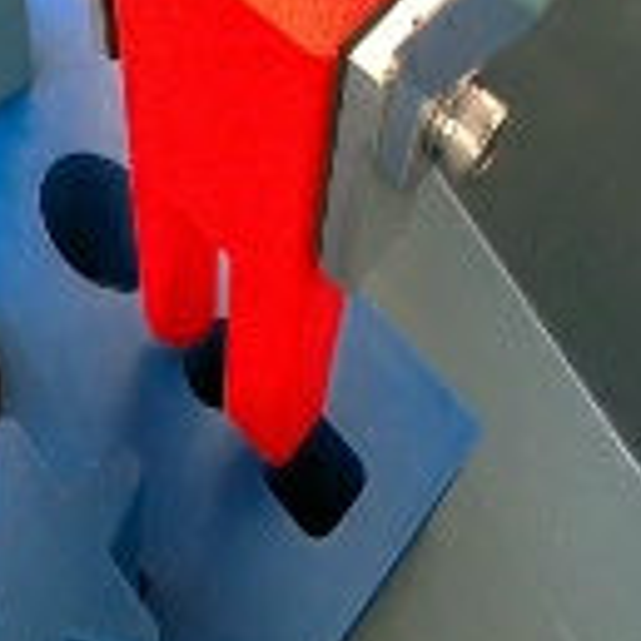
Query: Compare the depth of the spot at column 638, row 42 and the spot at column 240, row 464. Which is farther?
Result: the spot at column 638, row 42
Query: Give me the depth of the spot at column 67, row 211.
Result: 0.246 meters
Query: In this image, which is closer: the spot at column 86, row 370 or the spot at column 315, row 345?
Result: the spot at column 315, row 345
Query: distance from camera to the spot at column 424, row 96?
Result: 0.107 meters
